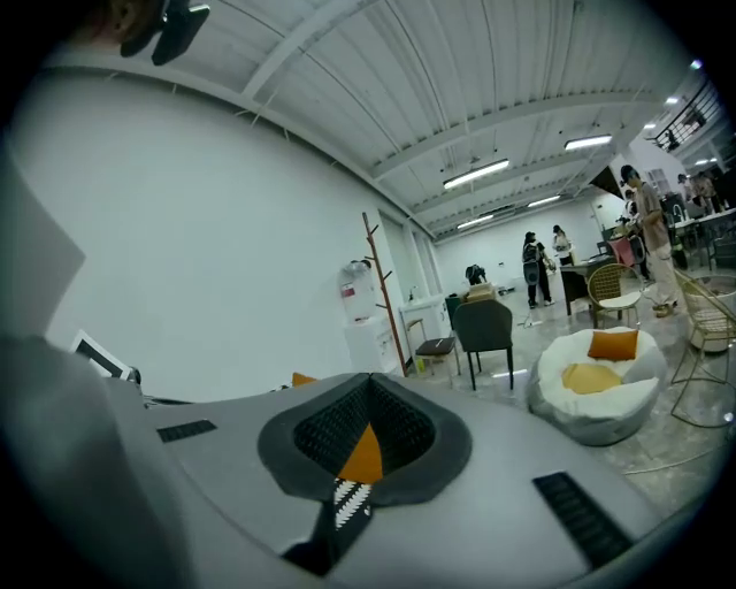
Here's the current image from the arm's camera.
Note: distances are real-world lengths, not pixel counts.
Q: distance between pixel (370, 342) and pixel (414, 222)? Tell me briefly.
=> I get 3.96m.
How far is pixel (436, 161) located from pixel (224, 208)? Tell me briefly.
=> About 3.08m.
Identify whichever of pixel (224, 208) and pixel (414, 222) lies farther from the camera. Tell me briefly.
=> Probably pixel (414, 222).
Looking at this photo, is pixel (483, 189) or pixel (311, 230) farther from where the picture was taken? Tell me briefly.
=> Pixel (483, 189), by depth.
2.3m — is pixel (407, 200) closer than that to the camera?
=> no
